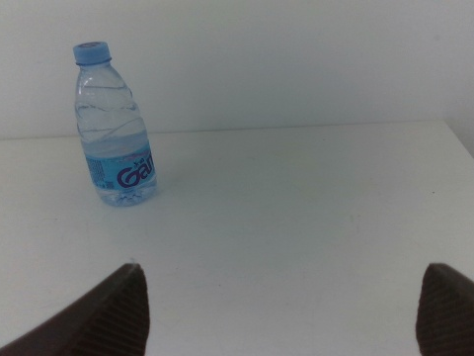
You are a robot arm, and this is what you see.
Prompt: Teleop here, how wide is the bottle seen at column 112, row 127 so I can set the jaws in meters? Answer in JSON.
Response: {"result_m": 0.062}

